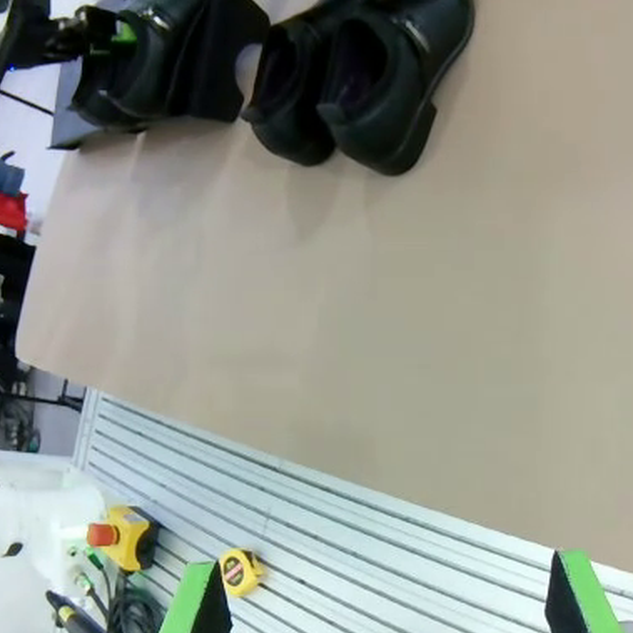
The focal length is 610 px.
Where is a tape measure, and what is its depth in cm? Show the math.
Position in the image: (241, 568)
Opposite edges: (235, 547), (247, 593)
Size in pixels = √((247 - 235)² + (593 - 547)²) = 48 px
True size ≈ 6.0 cm
Depth = focal length · true size / size in pixels = 610 · 6.0 / 48 = 76.2 cm
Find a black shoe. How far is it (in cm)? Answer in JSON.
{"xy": [398, 45], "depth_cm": 45.7}
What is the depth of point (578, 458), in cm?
41.9
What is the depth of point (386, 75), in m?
0.46
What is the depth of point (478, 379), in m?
0.47
